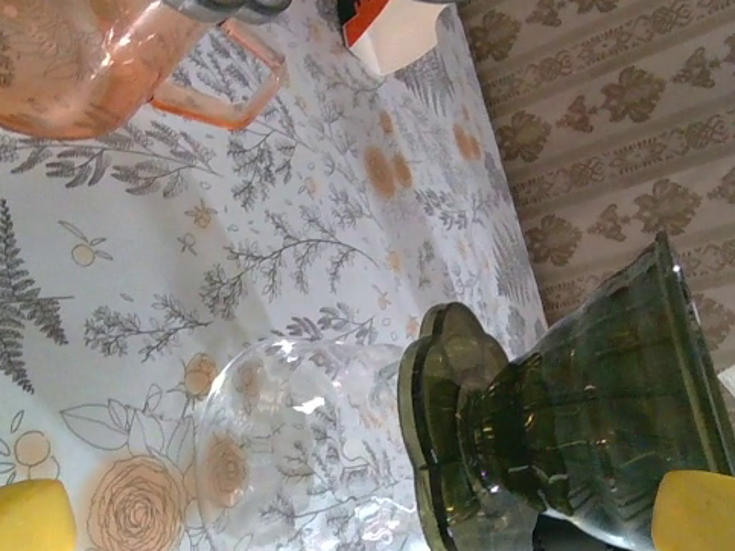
**Question:** What's the distance from my viewpoint to the green dripper located at (577, 407)? Use inches. Reply in plain English.
**Answer:** The depth is 6.0 inches.

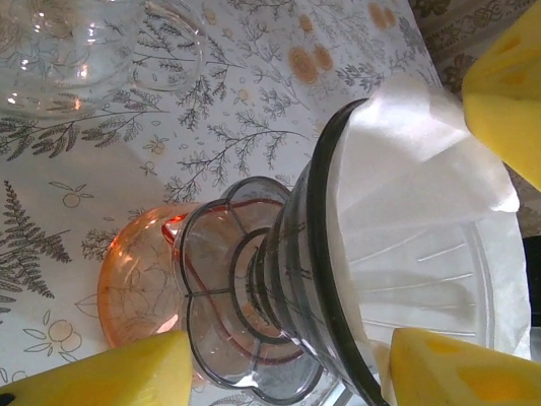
**Question:** What's the distance from my viewpoint to the dripper located at (295, 248)? Use inches. Reply in plain English.
**Answer:** The depth is 3.9 inches.

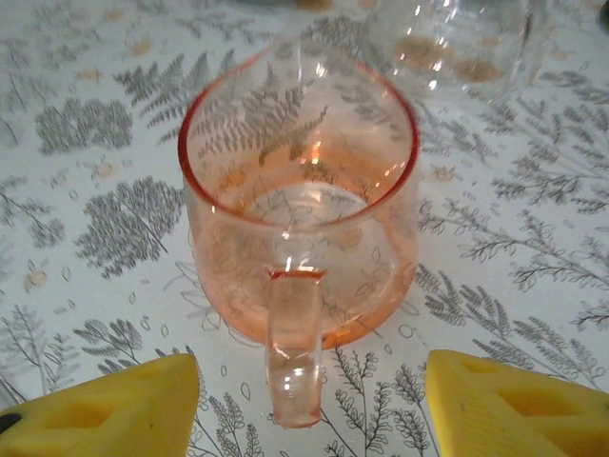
**Question:** What's the distance from my viewpoint to pixel (315, 168)? Use inches. Reply in plain English.
**Answer:** The depth is 8.5 inches.

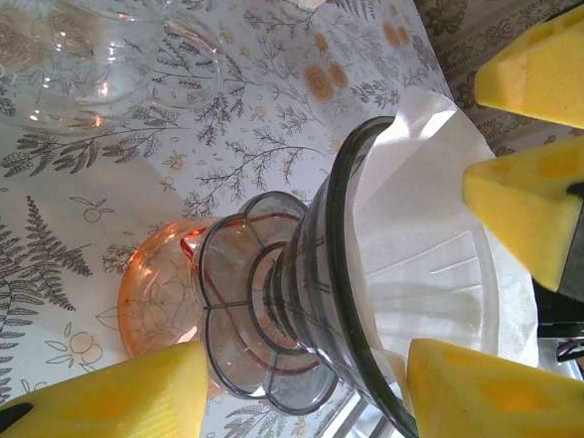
**Question:** What's the distance from my viewpoint to the white coffee filter located at (426, 225)? Use inches. Reply in plain English.
**Answer:** The depth is 6.1 inches.

